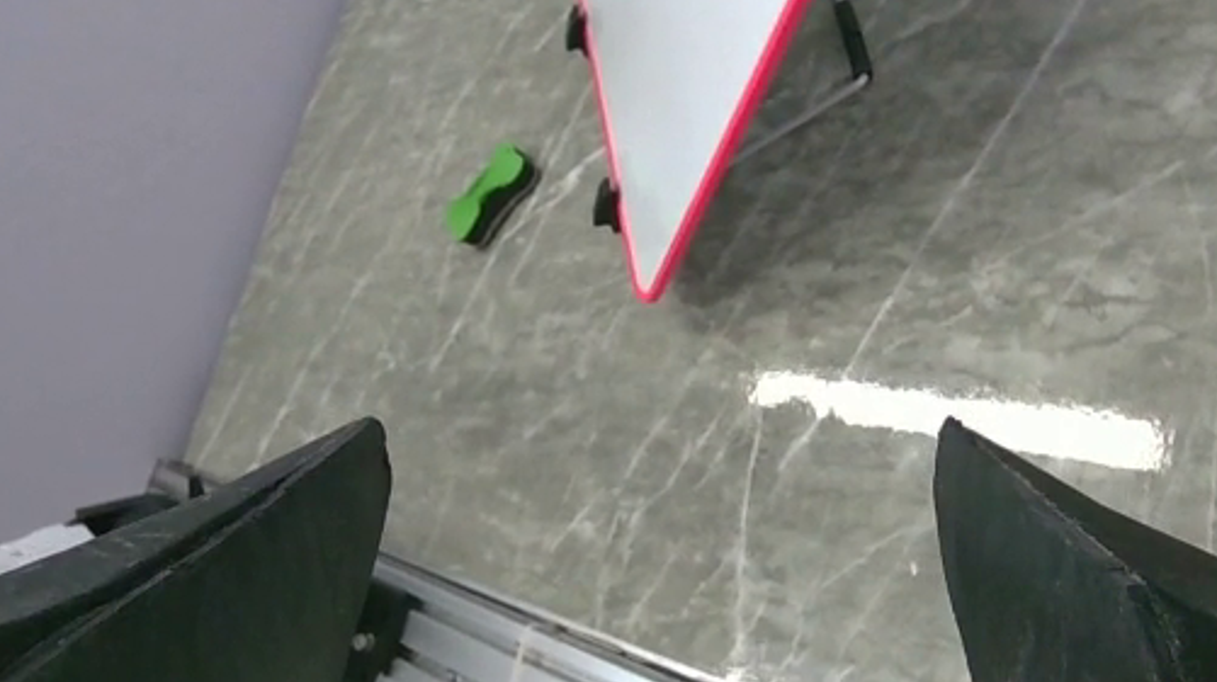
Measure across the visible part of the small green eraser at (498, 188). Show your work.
Physical size ≈ 7.6 cm
Opposite edges: (455, 239), (527, 156)
Apparent size = √((527 − 455)² + (239 − 156)²) = 110 px
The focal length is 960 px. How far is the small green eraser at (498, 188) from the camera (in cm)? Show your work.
Distance from the camera = focal length × physical size ÷ apparent size = 960 × 7.6 ÷ 110 = 66.3 cm
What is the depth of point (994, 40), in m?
0.472
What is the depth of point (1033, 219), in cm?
43.1
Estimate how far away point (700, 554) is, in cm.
48.3
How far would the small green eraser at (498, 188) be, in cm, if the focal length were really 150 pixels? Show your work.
Distance from the camera = focal length × physical size ÷ apparent size = 150 × 7.6 ÷ 110 = 10.4 cm
